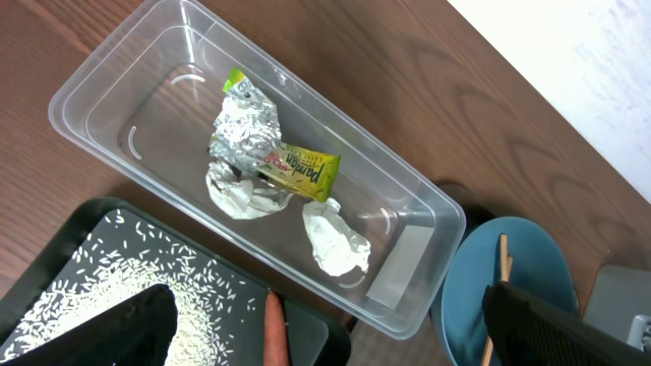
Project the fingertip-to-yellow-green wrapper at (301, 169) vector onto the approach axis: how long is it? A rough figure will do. 22 centimetres.
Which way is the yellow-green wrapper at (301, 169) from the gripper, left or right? Left, judging by the image.
